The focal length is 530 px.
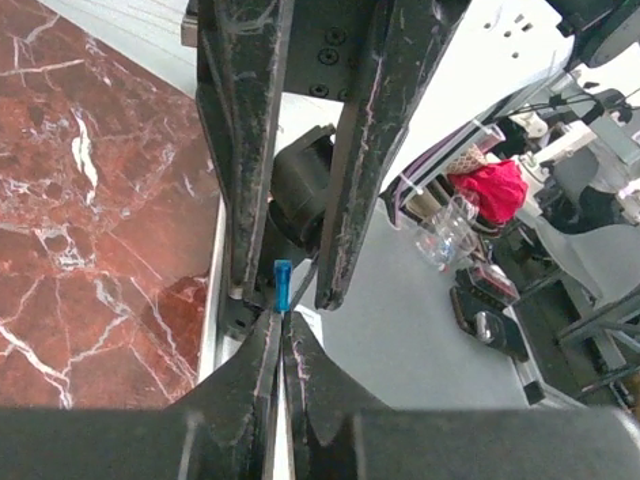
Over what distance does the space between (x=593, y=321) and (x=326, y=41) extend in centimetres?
317.3

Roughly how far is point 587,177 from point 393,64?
3.218 metres

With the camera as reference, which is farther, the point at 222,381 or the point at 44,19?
the point at 44,19

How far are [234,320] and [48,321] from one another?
152 millimetres

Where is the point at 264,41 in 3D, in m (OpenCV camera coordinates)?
(-0.012, -0.044, 0.118)

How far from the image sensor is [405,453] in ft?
0.107

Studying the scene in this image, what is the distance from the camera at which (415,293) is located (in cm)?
70.9

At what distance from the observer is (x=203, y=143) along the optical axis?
59.7cm

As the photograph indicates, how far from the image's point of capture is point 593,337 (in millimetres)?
3097

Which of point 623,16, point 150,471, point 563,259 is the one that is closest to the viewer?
point 150,471

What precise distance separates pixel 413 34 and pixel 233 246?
0.214 feet

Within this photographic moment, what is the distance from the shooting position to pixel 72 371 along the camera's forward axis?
0.326 meters

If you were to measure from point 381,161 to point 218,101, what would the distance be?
5.7 cm

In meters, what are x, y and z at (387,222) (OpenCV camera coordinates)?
(0.099, -0.026, 0.795)

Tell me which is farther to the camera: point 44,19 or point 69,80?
point 44,19

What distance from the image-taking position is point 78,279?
1.219 feet

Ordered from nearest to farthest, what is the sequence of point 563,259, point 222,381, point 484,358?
point 222,381 < point 484,358 < point 563,259

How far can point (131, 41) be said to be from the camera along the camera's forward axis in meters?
0.626

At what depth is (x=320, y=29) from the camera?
5.68 inches

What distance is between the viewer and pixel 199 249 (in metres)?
0.481

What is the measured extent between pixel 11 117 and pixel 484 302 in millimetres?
643

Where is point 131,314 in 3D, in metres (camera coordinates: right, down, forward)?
(-0.140, 0.055, 0.383)

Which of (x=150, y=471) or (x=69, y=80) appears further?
(x=69, y=80)
